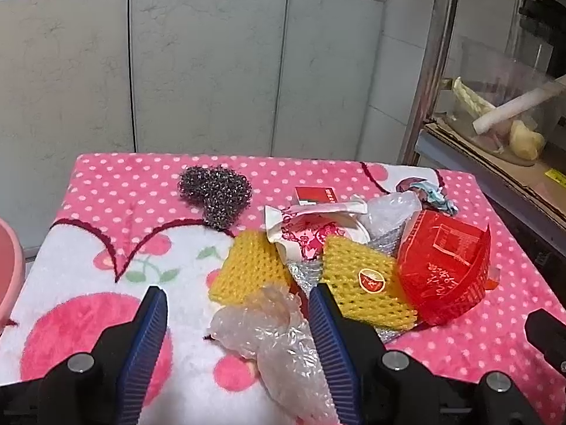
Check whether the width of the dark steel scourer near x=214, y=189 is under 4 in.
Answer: Yes.
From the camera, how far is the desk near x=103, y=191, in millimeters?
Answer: Roughly 358 mm.
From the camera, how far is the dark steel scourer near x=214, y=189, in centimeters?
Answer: About 32.6 cm.
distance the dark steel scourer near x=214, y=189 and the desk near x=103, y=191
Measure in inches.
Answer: Looks like 4.9 in.
